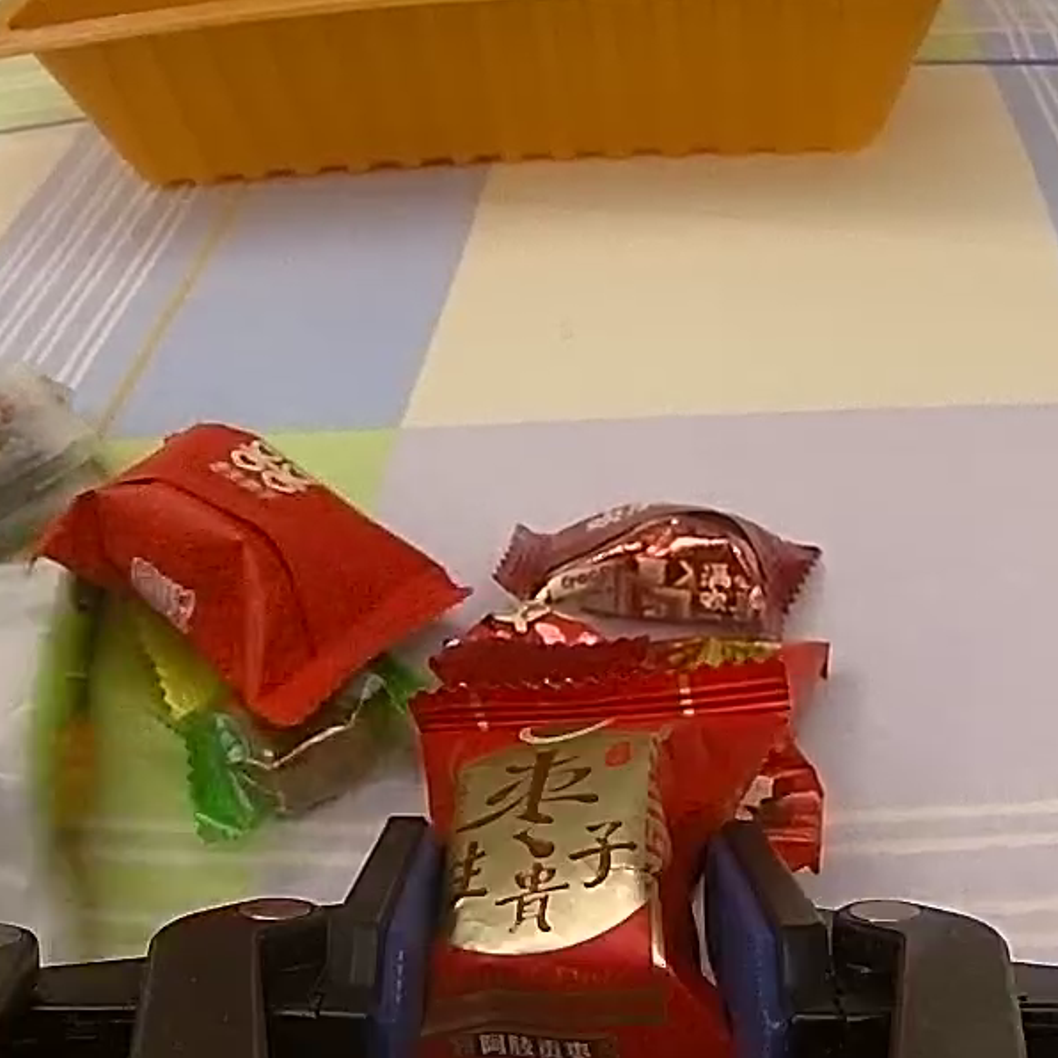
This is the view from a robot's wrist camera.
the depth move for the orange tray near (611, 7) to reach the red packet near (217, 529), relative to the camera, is closer
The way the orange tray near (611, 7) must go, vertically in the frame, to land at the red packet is down.
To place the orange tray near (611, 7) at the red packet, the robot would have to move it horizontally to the left in the image.
